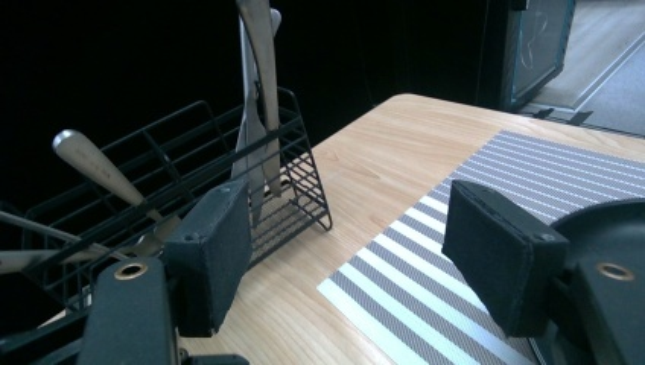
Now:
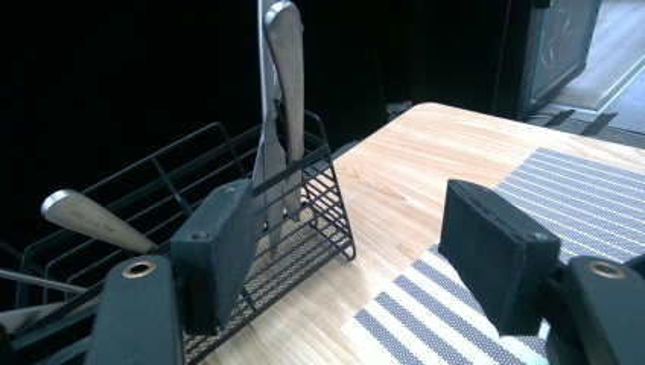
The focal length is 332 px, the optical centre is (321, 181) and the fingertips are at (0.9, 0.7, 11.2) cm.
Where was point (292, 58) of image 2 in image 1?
[262, 30]
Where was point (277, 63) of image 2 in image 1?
[250, 35]
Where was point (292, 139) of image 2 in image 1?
[267, 108]
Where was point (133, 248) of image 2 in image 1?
[125, 198]
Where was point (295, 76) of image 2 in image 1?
[266, 47]
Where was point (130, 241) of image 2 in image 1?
[123, 190]
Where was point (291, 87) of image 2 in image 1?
[263, 57]
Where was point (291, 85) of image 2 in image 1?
[263, 55]
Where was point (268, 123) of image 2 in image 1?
[249, 103]
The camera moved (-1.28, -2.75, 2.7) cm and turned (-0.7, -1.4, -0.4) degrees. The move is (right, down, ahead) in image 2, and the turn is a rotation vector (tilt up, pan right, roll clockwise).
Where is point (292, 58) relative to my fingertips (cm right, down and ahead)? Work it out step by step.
Same point in image 1: (262, 30)
Lens distortion: small
Corrected for the turn = (262, 30) rotated by (0.7, 1.4, 0.4) degrees = (271, 25)
Disparity in y = 25 - 58 = -33 px
Pixels from centre = 25 - 181 = -156 px
Depth = (focal length × move down - pixels from centre × move ahead) / disparity = (332 × (-2.75) - (-156) × 2.7) / (-33) = (-913 - (-421.2)) / (-33) = -491.8 / (-33) = 14.9 cm
Right of the camera = (x - centre x) × depth / focal length = (292 - 321) × 14.9 / 332 = -1.3 cm
Down from the camera = (y - centre y) × depth / focal length = (58 - 181) × 14.9 / 332 = -5.5 cm
Offset = (right, down, depth) - fingertips = (-1.3, -5.5, 14.9) - (0.9, 0.7, 11.2) = (-2.2, -6.2, 3.7) cm
Would the fingertips close on that exact spot? no
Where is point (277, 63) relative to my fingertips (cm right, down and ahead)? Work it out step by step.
Same point in image 1: (250, 35)
Lens distortion: small
Corrected for the turn = (250, 35) rotated by (0.7, 1.4, 0.4) degrees = (259, 30)
Disparity in y = 30 - 63 = -33 px
Pixels from centre = 30 - 181 = -151 px
Depth = (focal length × move down - pixels from centre × move ahead) / disparity = (332 × (-2.75) - (-151) × 2.7) / (-33) = (-913 - (-407.7)) / (-33) = -505.3 / (-33) = 15.3 cm
Right of the camera = (x - centre x) × depth / focal length = (277 - 321) × 15.3 / 332 = -2.0 cm
Down from the camera = (y - centre y) × depth / focal length = (63 - 181) × 15.3 / 332 = -5.4 cm
Offset = (right, down, depth) - fingertips = (-2.0, -5.4, 15.3) - (0.9, 0.7, 11.2) = (-2.9, -6.1, 4.1) cm
Would the fingertips close on that exact spot? no
